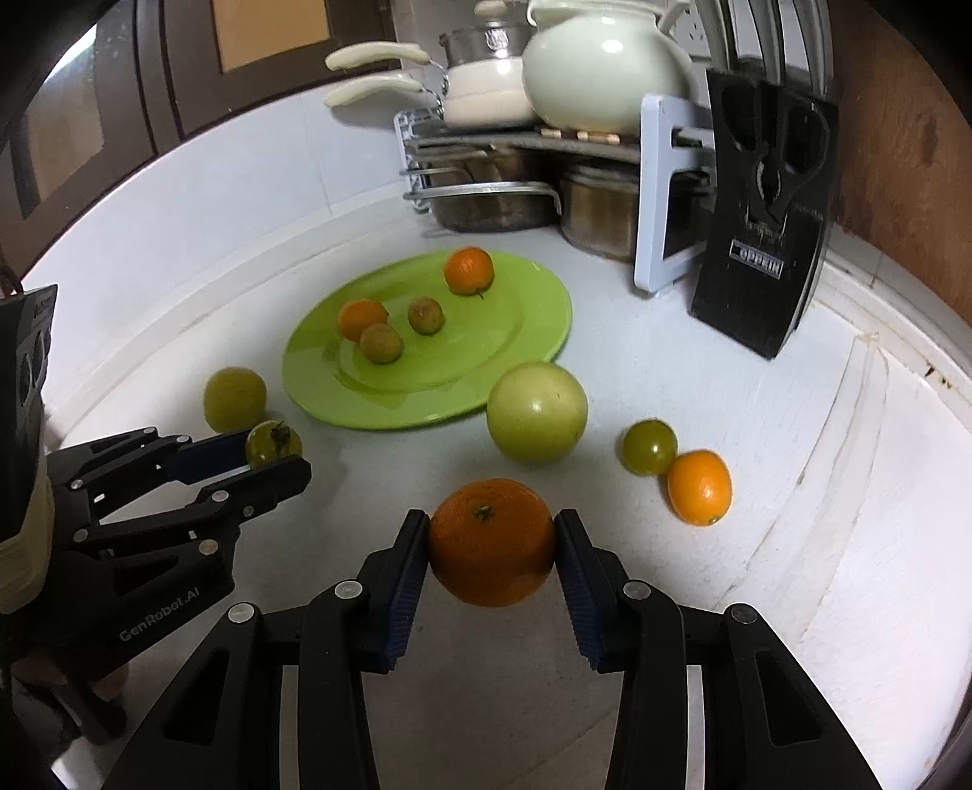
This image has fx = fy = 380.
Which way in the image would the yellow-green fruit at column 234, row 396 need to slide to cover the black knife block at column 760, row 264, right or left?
right
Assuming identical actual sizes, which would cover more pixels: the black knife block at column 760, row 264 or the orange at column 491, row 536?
the orange
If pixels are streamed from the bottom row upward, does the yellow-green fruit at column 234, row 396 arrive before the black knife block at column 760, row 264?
yes
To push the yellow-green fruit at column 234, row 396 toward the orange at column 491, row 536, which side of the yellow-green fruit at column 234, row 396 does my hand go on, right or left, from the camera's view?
left
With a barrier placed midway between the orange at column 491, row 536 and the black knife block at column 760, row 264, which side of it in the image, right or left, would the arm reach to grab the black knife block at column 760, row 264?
right
